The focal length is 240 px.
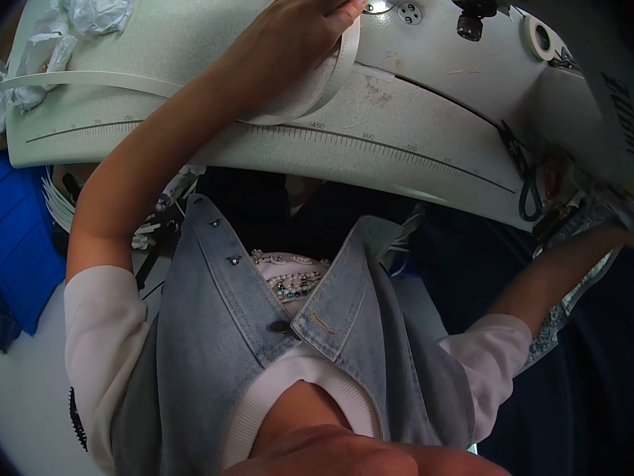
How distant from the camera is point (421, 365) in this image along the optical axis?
19.7cm

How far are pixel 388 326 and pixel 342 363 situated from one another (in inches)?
2.91

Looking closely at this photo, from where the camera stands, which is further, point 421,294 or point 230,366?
point 421,294

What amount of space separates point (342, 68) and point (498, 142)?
0.706 ft

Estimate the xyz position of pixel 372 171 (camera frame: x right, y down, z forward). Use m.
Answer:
(0.058, -0.068, 0.241)

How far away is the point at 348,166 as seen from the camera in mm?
237

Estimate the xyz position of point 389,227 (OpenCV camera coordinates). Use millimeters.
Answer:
(142, -20, 461)

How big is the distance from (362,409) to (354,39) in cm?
29.7

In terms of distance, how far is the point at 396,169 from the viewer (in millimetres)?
241

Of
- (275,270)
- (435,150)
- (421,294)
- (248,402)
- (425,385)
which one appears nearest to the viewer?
(248,402)

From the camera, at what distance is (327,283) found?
215 mm

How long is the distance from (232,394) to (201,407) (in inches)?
1.07

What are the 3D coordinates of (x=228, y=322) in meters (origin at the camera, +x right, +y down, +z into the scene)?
(-0.076, 0.073, 0.190)

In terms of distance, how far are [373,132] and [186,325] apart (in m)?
0.247

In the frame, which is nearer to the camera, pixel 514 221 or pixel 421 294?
pixel 514 221

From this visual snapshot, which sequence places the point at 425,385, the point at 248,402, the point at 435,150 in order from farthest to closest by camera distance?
1. the point at 435,150
2. the point at 425,385
3. the point at 248,402

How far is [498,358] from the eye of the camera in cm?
17.8

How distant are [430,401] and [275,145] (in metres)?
0.278

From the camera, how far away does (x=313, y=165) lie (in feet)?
0.767

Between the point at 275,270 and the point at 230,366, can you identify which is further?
the point at 275,270

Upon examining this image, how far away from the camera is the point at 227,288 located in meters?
0.215

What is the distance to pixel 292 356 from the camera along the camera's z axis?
0.203m

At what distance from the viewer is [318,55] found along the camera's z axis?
133mm
